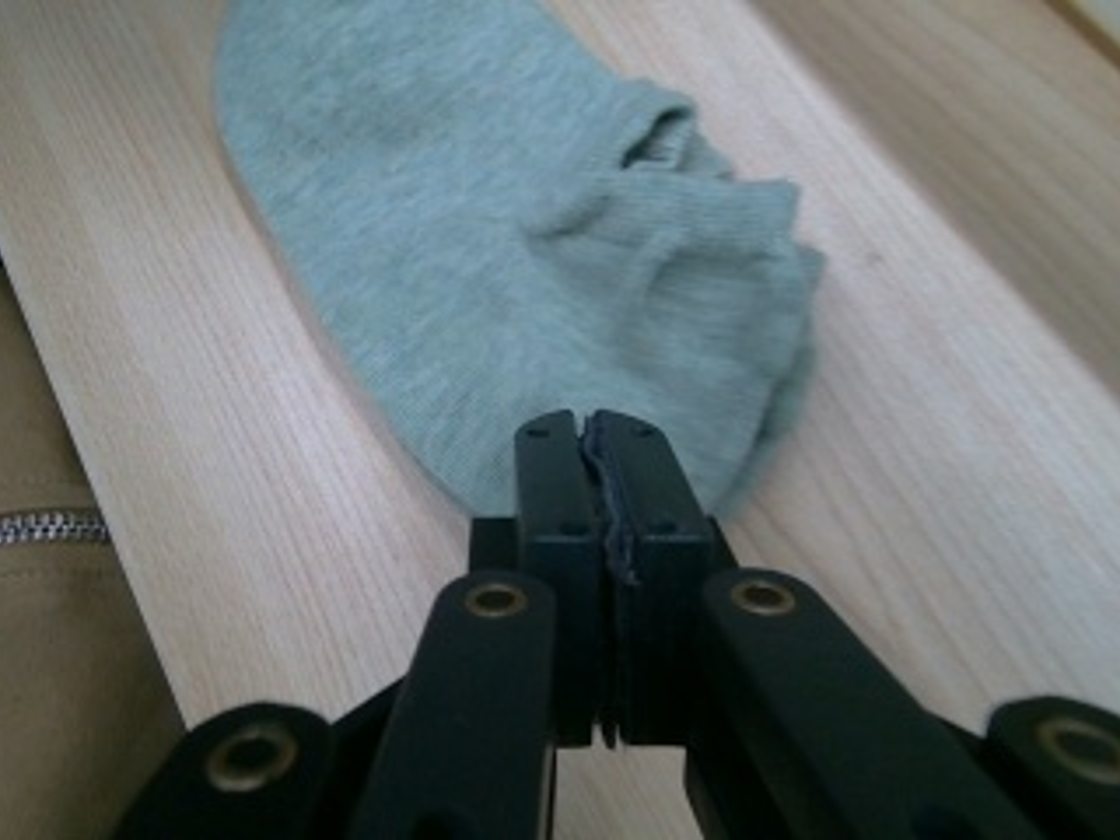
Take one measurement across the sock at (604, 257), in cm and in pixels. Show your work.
Actual size ≈ 11.0 cm
Endpoints: (281, 257), (817, 257)
Apparent size = 817 - 281 = 536 px
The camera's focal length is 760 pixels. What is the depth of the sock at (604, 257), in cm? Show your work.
Distance = focal length * actual size / apparent size = 760 * 11.0 / 536 = 15.6 cm
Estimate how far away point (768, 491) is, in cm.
13.9
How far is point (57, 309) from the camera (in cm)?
17.8
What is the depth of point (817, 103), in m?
0.15
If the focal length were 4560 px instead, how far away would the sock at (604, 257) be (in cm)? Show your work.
Distance = focal length * actual size / apparent size = 4560 * 11.0 / 536 = 93.6 cm
